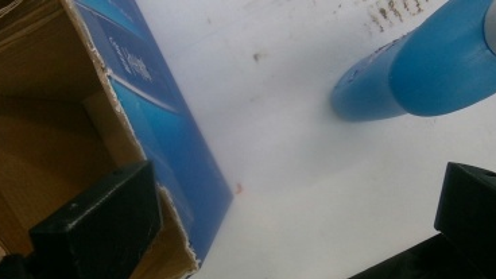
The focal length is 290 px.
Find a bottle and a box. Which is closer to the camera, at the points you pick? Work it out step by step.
Bottle: at (479, 43), depth ≈ 13.0 cm
Box: at (86, 112), depth ≈ 29.1 cm
Comparison: 13.0 < 29.1
Closer to the camera: bottle
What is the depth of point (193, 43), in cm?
29.1
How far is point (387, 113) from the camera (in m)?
0.196
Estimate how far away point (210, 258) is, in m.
0.316
